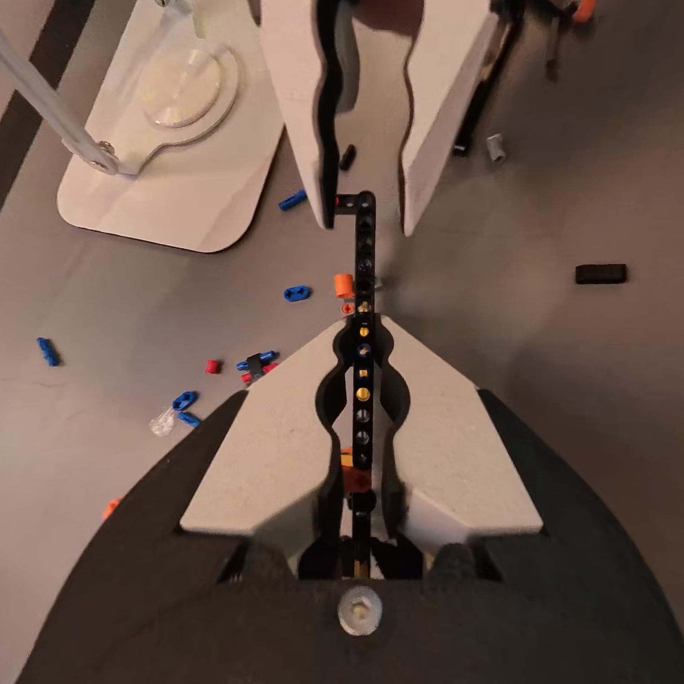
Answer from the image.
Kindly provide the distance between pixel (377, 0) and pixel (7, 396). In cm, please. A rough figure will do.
33 cm
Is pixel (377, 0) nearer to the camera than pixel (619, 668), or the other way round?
pixel (619, 668)
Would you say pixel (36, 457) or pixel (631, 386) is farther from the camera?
pixel (36, 457)
